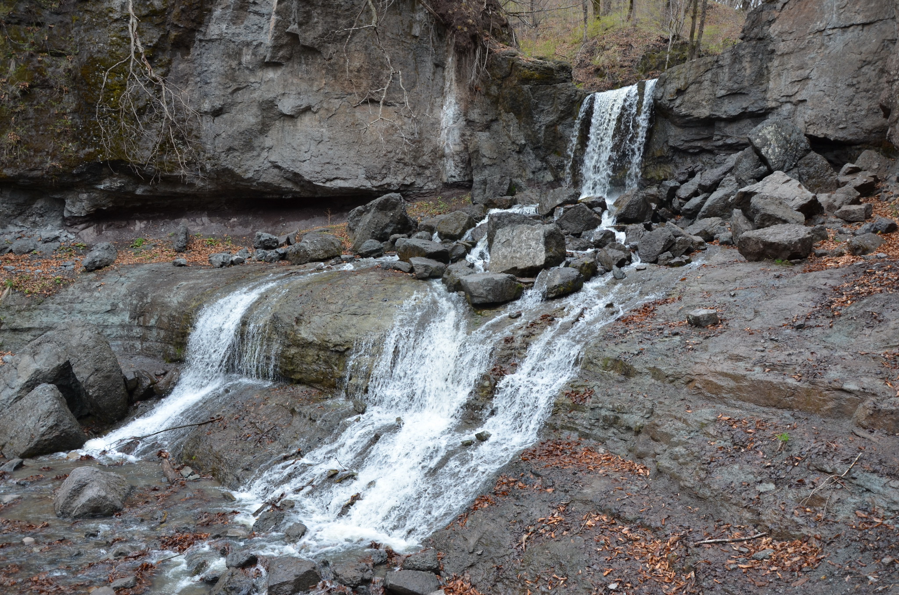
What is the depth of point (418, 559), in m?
5.246
